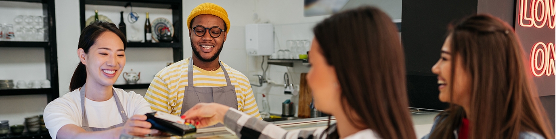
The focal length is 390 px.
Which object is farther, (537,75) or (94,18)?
(94,18)

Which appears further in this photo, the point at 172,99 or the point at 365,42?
the point at 172,99

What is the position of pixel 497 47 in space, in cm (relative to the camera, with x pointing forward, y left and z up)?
(108, -60, 6)

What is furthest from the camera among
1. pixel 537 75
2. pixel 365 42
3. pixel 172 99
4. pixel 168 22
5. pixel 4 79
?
pixel 168 22

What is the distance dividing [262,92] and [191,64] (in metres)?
2.89

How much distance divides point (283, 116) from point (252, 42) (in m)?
0.96

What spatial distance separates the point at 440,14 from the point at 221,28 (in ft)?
4.19

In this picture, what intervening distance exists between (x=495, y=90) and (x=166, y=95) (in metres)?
1.48

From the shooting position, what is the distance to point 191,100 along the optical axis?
2.05 metres

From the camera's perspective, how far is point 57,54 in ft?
12.6

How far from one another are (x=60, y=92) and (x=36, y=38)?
566mm

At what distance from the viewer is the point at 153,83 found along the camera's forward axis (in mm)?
2008

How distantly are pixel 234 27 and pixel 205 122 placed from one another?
3.80 m

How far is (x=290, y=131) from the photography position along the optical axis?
118 centimetres

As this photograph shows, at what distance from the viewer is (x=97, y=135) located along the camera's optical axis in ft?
4.58

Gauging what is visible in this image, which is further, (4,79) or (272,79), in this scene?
(272,79)

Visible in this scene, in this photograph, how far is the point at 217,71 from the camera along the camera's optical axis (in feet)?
7.20

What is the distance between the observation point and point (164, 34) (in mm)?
4316

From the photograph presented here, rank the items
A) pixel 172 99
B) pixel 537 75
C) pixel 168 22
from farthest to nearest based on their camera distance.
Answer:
pixel 168 22 → pixel 537 75 → pixel 172 99

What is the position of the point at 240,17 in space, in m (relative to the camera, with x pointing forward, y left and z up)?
(5.00, 0.48, 0.67)

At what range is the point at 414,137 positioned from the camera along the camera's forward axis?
0.78 m

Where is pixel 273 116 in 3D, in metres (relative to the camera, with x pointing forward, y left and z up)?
(4.51, 0.06, -0.54)

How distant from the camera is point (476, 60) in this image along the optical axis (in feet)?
3.52
